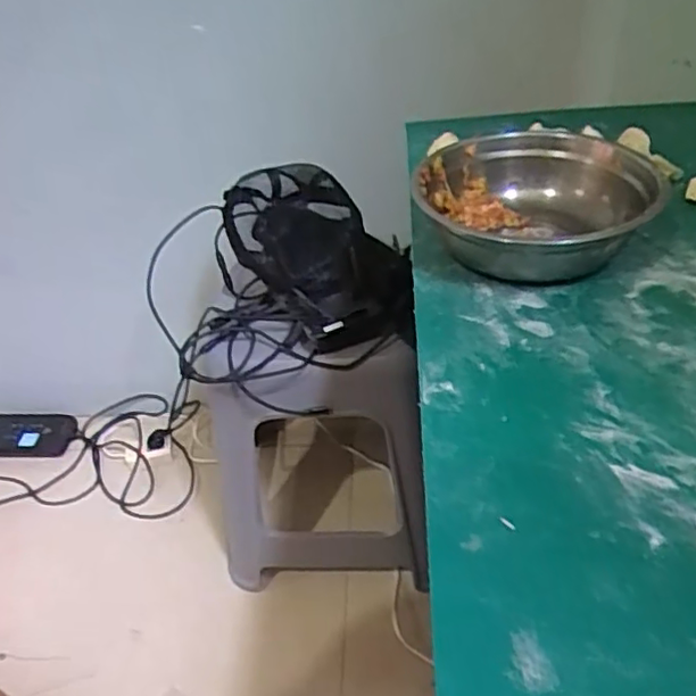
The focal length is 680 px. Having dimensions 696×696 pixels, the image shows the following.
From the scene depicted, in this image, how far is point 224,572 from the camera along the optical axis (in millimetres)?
1159

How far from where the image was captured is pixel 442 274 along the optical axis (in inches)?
22.45

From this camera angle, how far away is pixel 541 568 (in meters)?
0.357

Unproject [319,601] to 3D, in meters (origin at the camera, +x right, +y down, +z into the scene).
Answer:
(-0.048, 0.420, 1.122)

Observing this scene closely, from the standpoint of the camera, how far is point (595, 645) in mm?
323

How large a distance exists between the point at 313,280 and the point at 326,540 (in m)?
0.423

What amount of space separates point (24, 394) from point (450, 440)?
123.9 centimetres

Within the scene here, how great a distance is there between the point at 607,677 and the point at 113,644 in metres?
1.004

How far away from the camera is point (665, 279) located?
54.4 centimetres

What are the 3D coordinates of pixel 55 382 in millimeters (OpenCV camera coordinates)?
(-611, 72, 1411)

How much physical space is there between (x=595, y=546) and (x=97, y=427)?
1.242 m

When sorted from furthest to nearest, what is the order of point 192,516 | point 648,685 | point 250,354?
point 192,516
point 250,354
point 648,685

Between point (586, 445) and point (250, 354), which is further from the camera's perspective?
point (250, 354)

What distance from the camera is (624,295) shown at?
0.533 m

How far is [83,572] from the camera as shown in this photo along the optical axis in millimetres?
1191

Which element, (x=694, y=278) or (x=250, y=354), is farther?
(x=250, y=354)

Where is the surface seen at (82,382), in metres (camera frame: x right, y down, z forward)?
(-0.552, 0.072, 1.405)

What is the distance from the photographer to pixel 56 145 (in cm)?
113.3

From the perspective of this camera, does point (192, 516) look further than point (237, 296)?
Yes

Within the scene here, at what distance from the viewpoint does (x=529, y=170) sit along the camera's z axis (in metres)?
0.629

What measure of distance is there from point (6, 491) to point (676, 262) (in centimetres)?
123.6

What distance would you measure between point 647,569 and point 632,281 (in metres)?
0.268

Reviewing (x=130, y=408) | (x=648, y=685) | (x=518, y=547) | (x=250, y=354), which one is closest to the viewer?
(x=648, y=685)
